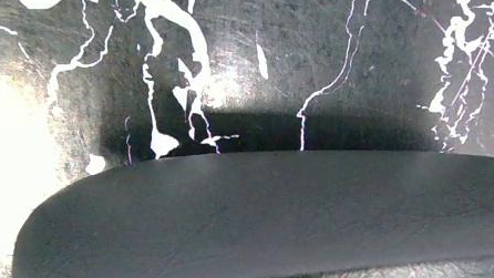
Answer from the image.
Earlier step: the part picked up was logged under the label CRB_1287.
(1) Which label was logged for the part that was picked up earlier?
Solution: CRB_1287
(2) What lateral offset do the fingertips have to make up to be aligned with the point @ x=331, y=232? [inches]
Solution: Something like 0.5 inches right.
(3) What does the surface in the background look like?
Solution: It is a dark, scuffed surface with glare and irregular white streaks.
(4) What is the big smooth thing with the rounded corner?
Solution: A dark grey object, not clearly identifiable
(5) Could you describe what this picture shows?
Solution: A large, smooth dark grey object with a rounded corner fills the lower part of the view, in front of a scuffed dark surface with bright white streaks and patches.
